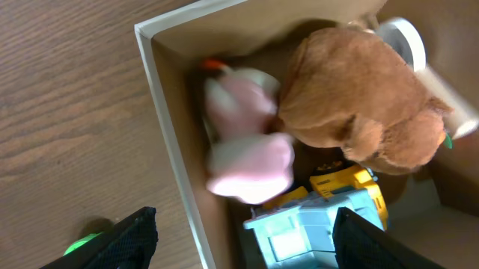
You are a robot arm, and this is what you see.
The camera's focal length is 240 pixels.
1. Is the brown plush toy's pixel x-coordinate less than half the image width?
no
2. If I poke the brown plush toy on its right side, will it slide toward the centre of the photo?
yes
